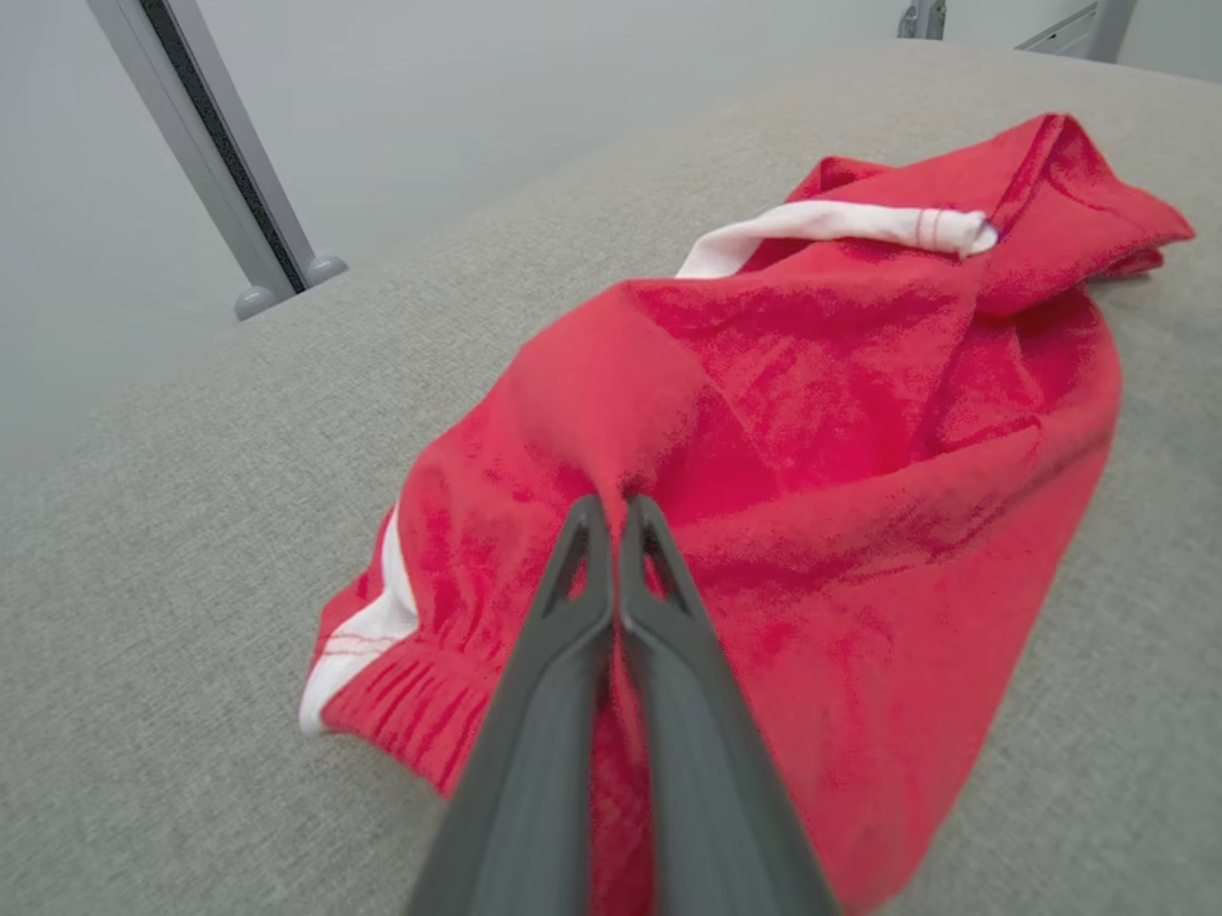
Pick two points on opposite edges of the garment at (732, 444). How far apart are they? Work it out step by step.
True span ≈ 14.6 cm
Edges: (519, 351), (1048, 583)
Apparent span = √((1048 − 519)² + (583 − 351)²) = 578 px
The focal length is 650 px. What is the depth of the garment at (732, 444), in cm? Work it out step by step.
Depth = focal length × true span ÷ apparent span = 650 × 14.6 ÷ 578 = 16.4 cm
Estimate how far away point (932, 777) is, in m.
0.137
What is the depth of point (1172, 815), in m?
0.135
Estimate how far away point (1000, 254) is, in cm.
19.4
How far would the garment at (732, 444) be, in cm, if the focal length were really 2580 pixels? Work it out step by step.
Depth = focal length × true span ÷ apparent span = 2580 × 14.6 ÷ 578 = 65.2 cm
